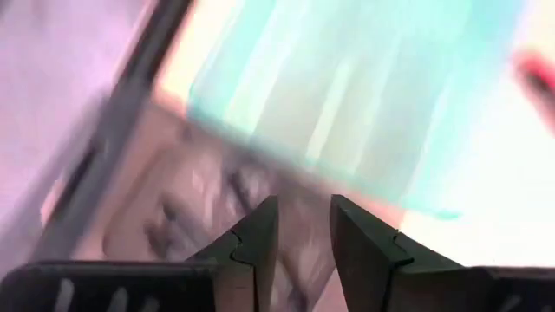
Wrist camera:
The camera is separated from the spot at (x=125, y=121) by 23.2 cm.
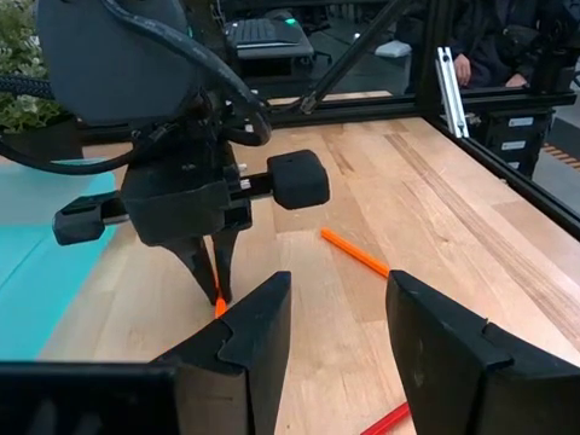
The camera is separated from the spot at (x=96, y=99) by 17.2 cm.
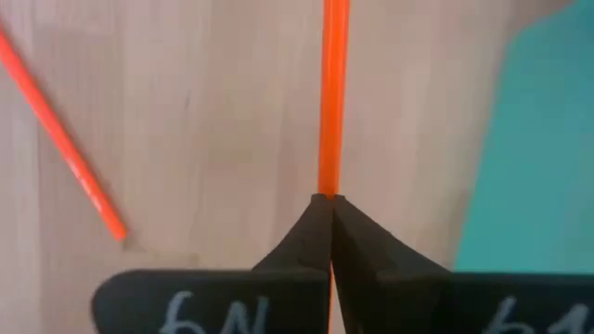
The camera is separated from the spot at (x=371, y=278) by 6.0 cm.
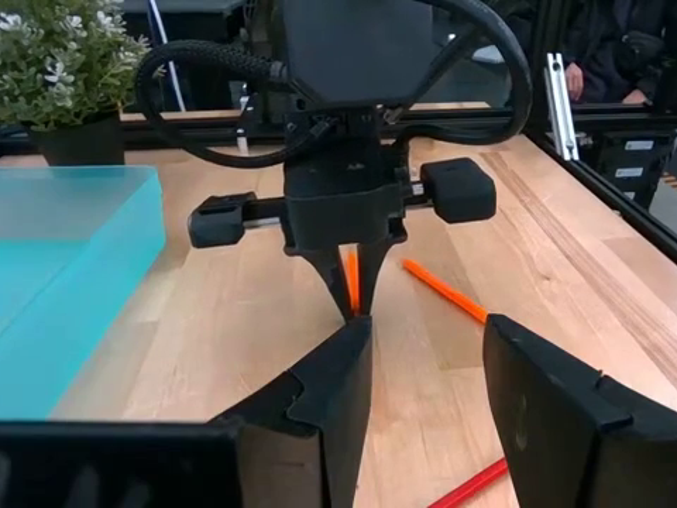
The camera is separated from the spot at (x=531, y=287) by 34.7 cm.
